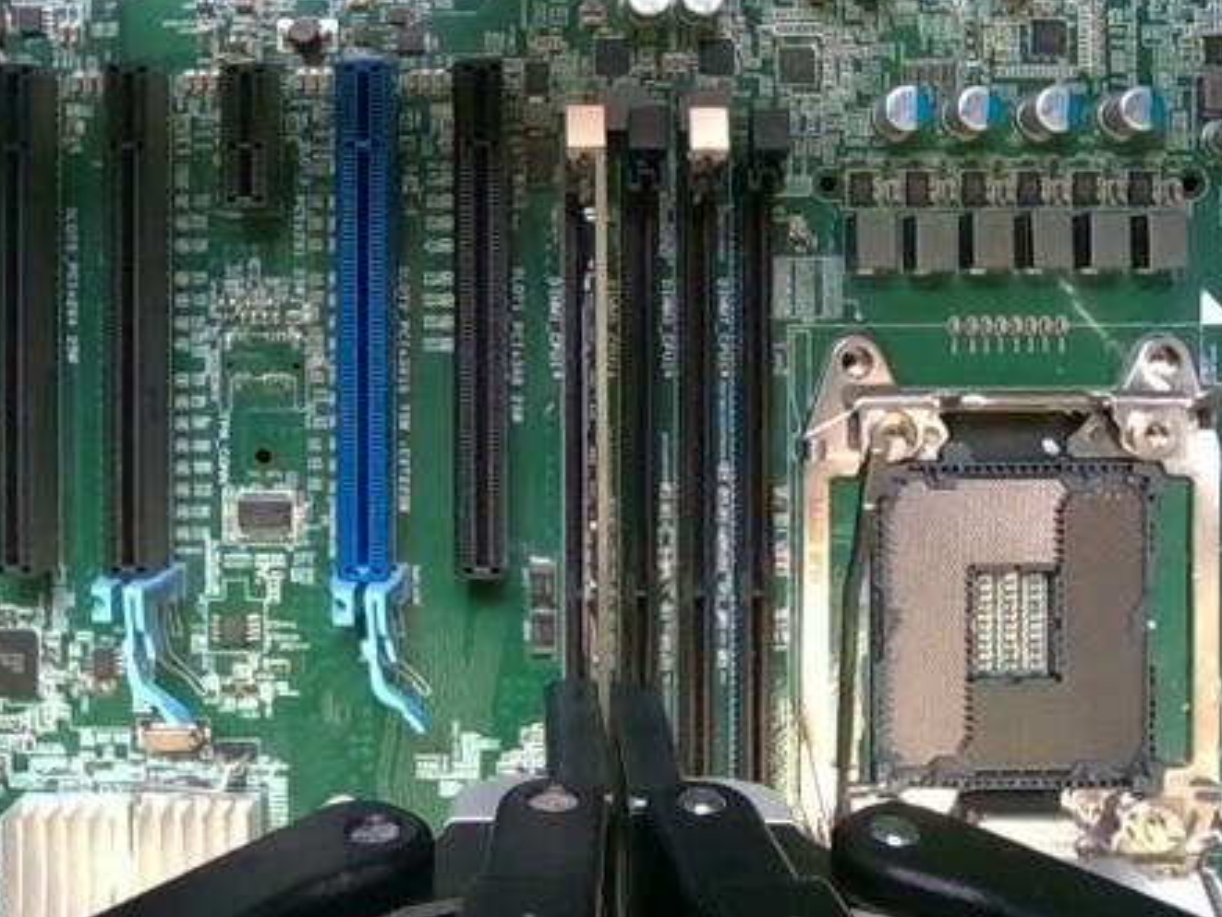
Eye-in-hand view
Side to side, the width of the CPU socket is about 0.049 metres.
